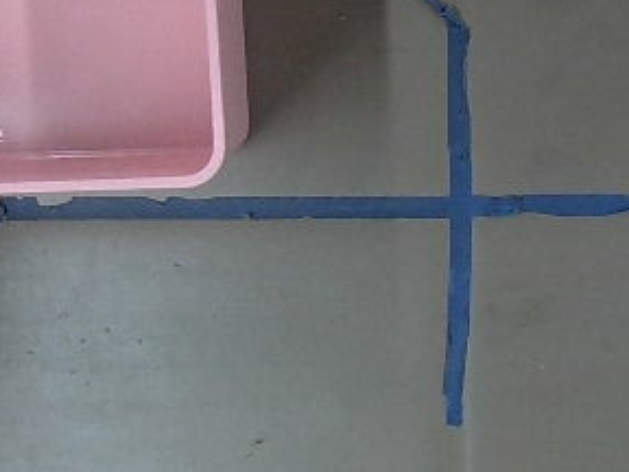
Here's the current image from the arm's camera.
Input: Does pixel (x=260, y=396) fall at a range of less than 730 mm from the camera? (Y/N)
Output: Y
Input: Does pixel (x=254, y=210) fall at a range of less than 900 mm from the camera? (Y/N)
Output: Y
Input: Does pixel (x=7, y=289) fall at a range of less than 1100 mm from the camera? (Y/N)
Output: Y
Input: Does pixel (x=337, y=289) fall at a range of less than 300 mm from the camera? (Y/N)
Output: N
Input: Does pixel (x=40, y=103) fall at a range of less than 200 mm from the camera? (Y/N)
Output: N
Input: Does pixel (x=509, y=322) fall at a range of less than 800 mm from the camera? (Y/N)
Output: Y
